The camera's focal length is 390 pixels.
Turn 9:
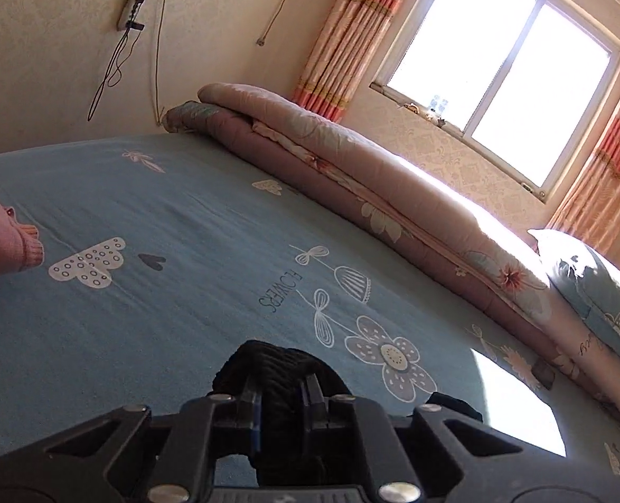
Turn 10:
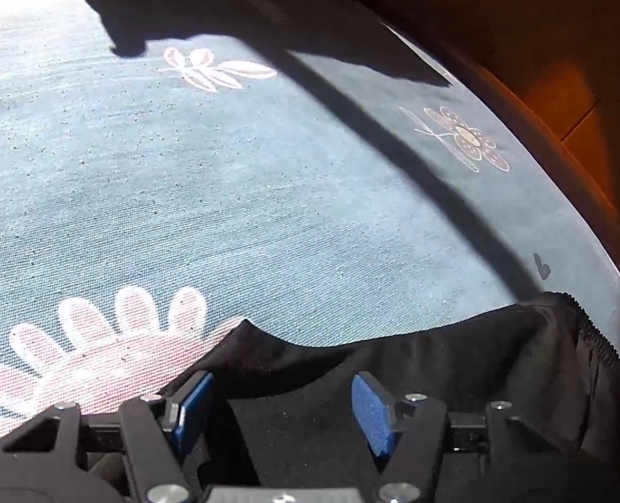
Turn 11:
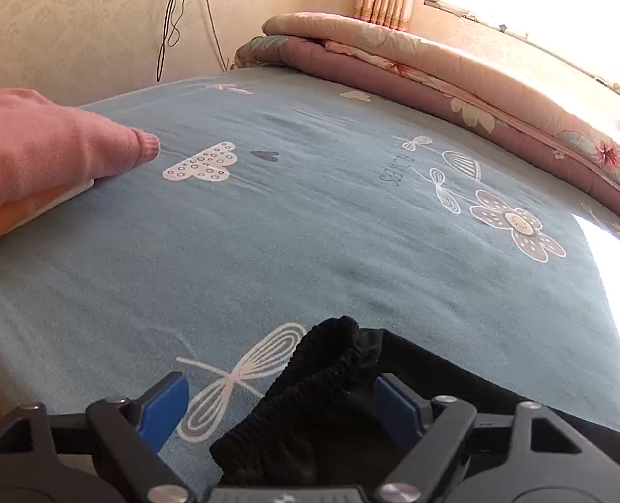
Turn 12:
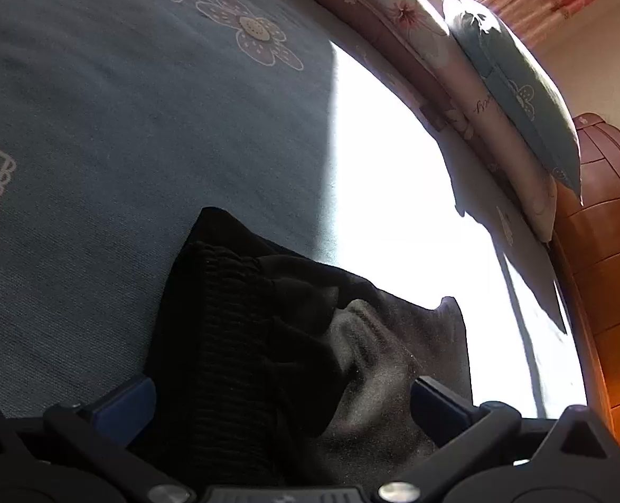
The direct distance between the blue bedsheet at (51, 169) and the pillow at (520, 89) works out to 1.12 m.
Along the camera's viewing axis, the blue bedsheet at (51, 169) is 0.20 m out.
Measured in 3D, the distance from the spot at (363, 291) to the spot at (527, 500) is 0.25 m.
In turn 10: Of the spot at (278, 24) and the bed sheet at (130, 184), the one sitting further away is the spot at (278, 24).
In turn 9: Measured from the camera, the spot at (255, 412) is 0.10 m away.
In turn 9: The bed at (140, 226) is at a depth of 0.56 m.
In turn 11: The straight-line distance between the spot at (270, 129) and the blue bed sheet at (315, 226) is 0.28 m.
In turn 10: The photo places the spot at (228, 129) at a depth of 0.27 m.
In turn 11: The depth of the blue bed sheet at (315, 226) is 0.41 m.
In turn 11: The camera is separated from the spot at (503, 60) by 2.05 m.
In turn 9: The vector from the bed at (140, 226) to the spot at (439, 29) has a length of 2.54 m.
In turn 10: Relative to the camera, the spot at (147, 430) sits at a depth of 0.08 m.
